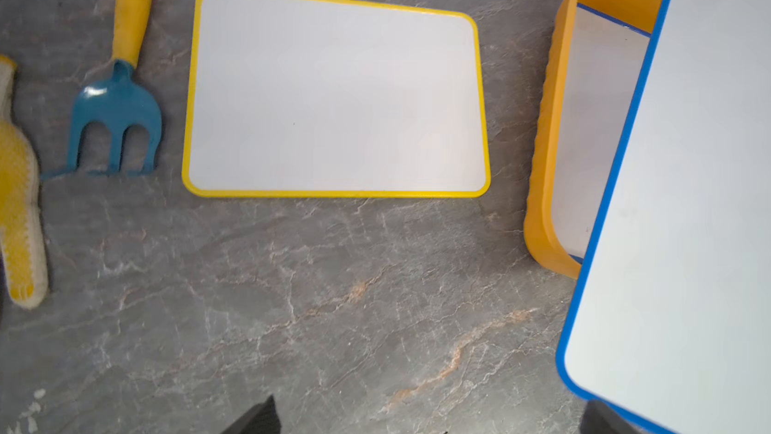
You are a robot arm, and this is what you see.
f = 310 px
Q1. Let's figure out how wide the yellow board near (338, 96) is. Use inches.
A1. 8.4

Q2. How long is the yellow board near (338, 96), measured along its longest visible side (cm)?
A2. 30.1

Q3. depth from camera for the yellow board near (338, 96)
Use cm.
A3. 32.6

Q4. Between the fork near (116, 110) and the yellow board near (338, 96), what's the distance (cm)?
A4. 19.8

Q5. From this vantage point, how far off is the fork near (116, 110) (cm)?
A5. 28.1

